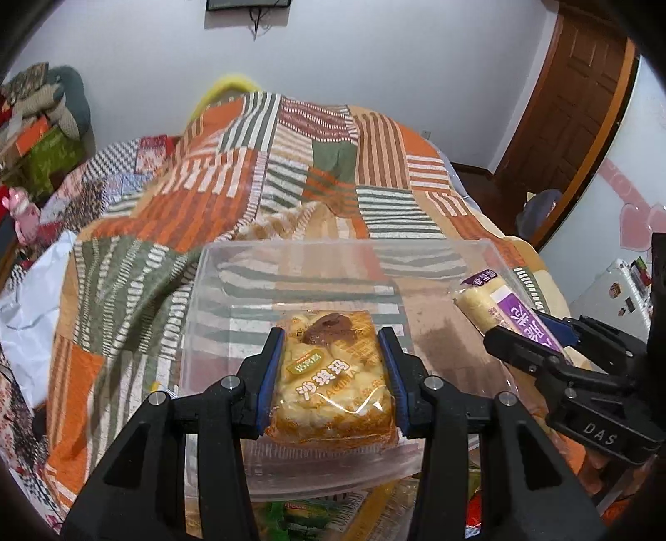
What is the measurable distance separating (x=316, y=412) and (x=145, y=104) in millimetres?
1581

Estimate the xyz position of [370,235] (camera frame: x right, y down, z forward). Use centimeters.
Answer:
(5.3, -4.8, 37.1)

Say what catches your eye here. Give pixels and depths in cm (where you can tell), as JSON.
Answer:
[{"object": "clear plastic box", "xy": [208, 291]}, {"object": "square golden snack cake packet", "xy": [333, 387], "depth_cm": 8.3}, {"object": "white bag", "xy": [29, 300]}]

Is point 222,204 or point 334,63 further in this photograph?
point 334,63

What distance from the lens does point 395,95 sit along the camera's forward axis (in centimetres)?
129.2

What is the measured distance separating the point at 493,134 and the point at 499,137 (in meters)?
0.098

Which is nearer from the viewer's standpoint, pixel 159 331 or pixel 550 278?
pixel 159 331

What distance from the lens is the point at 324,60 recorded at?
1.029m

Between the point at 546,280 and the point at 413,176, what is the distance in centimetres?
36.5

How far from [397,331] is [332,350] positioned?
138 millimetres

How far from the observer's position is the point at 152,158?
2.017ft

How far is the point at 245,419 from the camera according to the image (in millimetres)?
65

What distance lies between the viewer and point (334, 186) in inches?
19.10

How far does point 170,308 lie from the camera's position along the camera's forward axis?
193mm

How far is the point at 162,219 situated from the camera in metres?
0.240

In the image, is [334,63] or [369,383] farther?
[334,63]

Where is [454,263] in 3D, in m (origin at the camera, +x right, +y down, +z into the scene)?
(0.119, -0.006, 0.235)

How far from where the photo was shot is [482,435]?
0.061 metres
